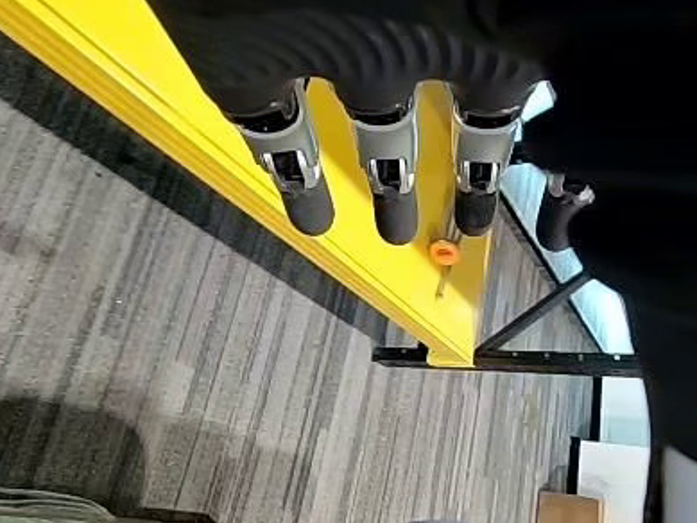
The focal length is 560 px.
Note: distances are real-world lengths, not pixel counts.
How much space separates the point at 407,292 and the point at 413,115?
535 millimetres

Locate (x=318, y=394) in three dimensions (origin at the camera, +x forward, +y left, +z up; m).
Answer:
(0.759, 0.042, -0.182)

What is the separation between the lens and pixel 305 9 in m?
0.08

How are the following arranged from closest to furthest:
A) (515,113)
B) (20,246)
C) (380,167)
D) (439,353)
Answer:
1. (515,113)
2. (380,167)
3. (20,246)
4. (439,353)

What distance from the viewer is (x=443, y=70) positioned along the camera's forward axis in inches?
3.70

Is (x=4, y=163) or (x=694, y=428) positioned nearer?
(x=694, y=428)

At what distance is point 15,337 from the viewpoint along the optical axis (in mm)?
491

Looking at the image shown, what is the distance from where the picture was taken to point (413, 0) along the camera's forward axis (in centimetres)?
7.1

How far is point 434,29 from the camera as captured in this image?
0.08 m

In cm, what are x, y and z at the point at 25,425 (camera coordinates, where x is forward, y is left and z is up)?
(48.5, 26.2, -13.7)

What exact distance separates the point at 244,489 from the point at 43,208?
350 millimetres

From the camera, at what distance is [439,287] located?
2.398 feet

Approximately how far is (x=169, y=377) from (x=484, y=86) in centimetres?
54.6

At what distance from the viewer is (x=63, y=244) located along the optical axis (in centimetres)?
53.1

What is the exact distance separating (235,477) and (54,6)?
0.46 metres

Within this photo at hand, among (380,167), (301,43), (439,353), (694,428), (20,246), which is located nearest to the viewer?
(694,428)

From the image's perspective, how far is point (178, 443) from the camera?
1.912 ft

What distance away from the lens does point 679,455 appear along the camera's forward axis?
5.9 cm

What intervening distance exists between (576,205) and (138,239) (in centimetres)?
51.7

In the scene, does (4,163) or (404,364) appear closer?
(4,163)

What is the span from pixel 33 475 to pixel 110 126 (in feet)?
1.04

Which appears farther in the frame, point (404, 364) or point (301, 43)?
point (404, 364)

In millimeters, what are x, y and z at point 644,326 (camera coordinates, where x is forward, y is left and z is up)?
(59, -33, -7)
